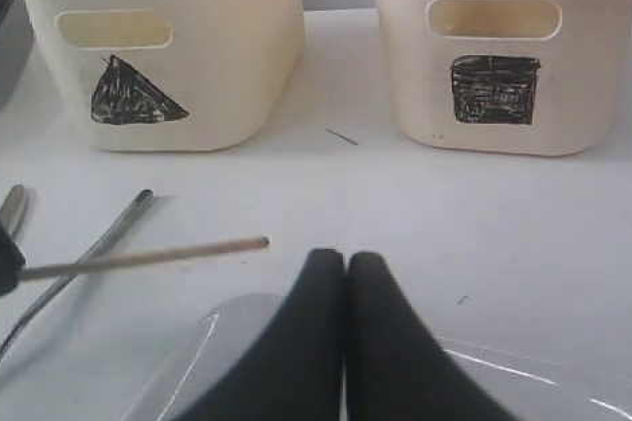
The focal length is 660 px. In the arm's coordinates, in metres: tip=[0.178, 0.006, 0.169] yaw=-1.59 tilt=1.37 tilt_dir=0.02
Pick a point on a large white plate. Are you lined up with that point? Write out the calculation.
Large white plate: pixel (562, 394)
Going straight down, the gripper lands: below the image
Gap right in the image ≈ 0.071 m
Gap up in the image ≈ 0.093 m
Image right, in the arm's axes = (cos(yaw), sin(yaw)) = (cos(-1.59), sin(-1.59)) = (-0.019, -1.000)
Image up, in the arm's axes = (-sin(yaw), cos(yaw)) = (1.000, -0.019)
Move = gap right * image right + gap up * image up = 0.071 * (-0.019, -1.000) + 0.093 * (1.000, -0.019) = (0.092, -0.073) m
Goal = tip + move = (0.178, 0.006) + (0.092, -0.073) = (0.270, -0.067) m
Distance to move = sqrt(0.092^2 + (-0.073)^2) = 0.117 m
Lined up (within 0.02 m)? 0.117 >= 0.02, so no
